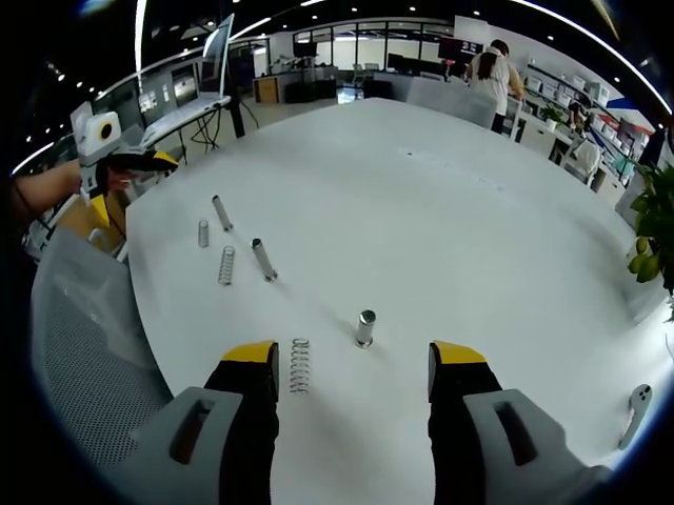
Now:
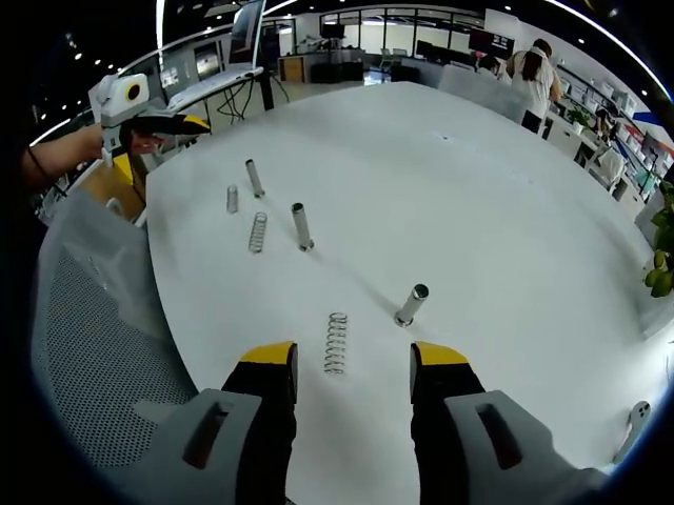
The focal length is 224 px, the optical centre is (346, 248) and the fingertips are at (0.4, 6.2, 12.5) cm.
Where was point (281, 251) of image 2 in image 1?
[248, 283]
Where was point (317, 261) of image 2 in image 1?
[281, 291]
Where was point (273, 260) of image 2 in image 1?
[241, 291]
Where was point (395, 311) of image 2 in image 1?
[354, 334]
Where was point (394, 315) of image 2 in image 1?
[354, 337]
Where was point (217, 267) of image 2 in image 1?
[192, 300]
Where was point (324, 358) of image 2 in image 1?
[290, 379]
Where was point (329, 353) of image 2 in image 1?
[293, 375]
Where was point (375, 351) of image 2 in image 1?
[337, 372]
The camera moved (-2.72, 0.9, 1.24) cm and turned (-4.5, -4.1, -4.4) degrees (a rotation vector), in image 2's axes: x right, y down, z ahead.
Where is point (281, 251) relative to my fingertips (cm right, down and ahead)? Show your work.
Match in image 1: (248, 283)
Lens distortion: too large to triangulate
Estimated depth ≈ 23.4 cm
Right of the camera ≈ -7.0 cm
Down from the camera ≈ 0.4 cm
From the fingertips = (right, down, depth) - fingertips = (-7.0, 0.4, 23.4) - (0.4, 6.2, 12.5) = (-7.4, -5.8, 10.9) cm
Between the fingers? no
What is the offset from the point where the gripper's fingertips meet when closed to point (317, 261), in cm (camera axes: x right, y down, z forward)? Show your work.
Match in image 1: (281, 291)
Lens distortion: too large to triangulate
Estimated depth ≈ 22.6 cm
Right of the camera = (x - centre x) * depth / focal length = (317 - 346) * 22.6 / 224 = -2.9 cm
Down from the camera = (y - centre y) * depth / focal length = (261 - 248) * 22.6 / 224 = 1.3 cm
From the fingertips = (right, down, depth) - fingertips = (-2.9, 1.3, 22.6) - (0.4, 6.2, 12.5) = (-3.3, -4.9, 10.1) cm
Between the fingers? no
